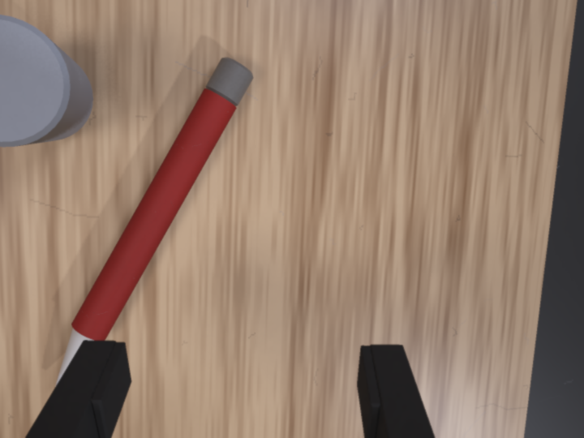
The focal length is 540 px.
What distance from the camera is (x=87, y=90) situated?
0.542 feet

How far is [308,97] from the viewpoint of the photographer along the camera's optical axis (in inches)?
7.99

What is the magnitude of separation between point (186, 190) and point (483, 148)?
0.410 feet

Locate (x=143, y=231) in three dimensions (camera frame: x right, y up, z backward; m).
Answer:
(-0.050, -0.004, -0.183)

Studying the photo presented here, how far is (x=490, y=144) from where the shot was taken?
22.6 centimetres

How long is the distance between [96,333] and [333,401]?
10.2 cm

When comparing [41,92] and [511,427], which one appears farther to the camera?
[511,427]

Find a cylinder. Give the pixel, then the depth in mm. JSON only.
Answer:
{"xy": [38, 88], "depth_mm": 125}

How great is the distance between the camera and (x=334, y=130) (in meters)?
0.208

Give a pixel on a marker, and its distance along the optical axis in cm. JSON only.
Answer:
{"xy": [159, 205], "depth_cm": 18.3}

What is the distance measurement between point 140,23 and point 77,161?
5.2 cm

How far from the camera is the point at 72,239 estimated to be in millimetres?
190

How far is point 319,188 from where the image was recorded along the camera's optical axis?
0.689 feet

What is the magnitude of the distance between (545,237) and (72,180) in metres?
0.199

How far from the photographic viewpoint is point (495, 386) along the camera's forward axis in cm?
24.8

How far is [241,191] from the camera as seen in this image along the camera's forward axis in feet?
0.664

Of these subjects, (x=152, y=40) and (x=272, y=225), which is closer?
(x=152, y=40)

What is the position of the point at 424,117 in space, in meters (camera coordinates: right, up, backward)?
(0.053, 0.041, -0.217)

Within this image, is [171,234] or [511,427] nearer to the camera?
[171,234]
